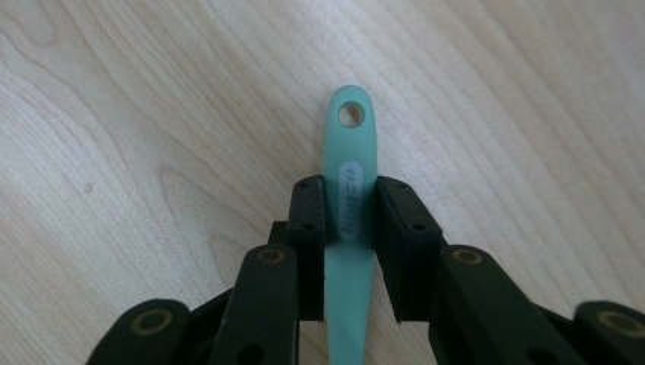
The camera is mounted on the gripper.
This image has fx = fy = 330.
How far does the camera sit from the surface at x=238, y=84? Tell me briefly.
It's 0.111 m away.
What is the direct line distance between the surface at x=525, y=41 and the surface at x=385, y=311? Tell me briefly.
I'd say 0.106 m.
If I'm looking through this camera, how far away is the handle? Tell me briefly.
I'd estimate 0.092 m.
